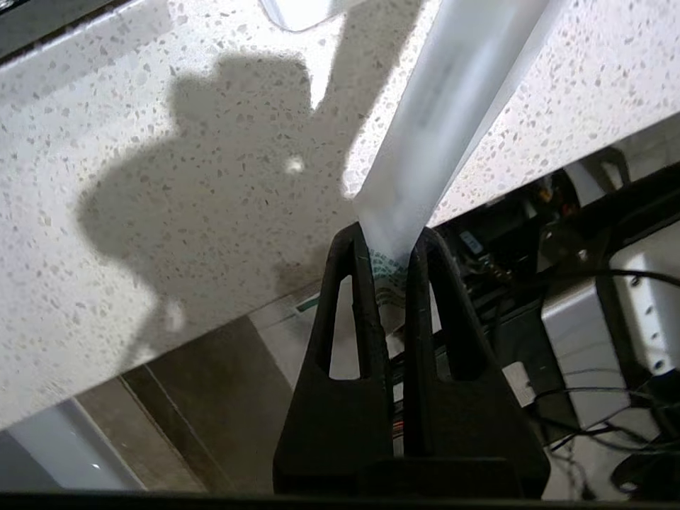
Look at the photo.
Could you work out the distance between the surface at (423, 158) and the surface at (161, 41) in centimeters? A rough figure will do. approx 19 centimeters
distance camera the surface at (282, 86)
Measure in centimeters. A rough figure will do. It's 25 centimeters away.
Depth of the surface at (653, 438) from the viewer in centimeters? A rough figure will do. Somewhere near 45 centimeters.
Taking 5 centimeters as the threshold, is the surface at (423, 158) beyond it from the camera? Yep
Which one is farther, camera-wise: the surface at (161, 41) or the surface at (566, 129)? The surface at (566, 129).
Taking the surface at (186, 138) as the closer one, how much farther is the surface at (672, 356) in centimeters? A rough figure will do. By about 17 centimeters.
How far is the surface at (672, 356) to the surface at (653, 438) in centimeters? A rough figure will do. It comes to 10 centimeters.
